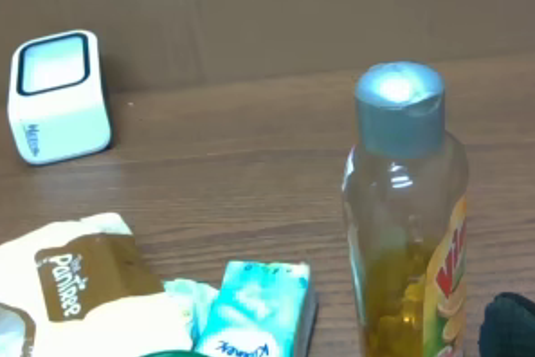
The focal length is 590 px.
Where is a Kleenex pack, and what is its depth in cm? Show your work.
Location: (256, 332)
Edge pixels: (209, 317), (308, 338)
Size in the image = √((308 - 209)² + (338 - 317)²) = 101 px
True size ≈ 5.1 cm
Depth = focal length · true size / size in the image = 590 · 5.1 / 101 = 29.8 cm
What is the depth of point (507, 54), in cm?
57.5
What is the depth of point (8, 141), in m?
0.621
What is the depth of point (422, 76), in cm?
20.3
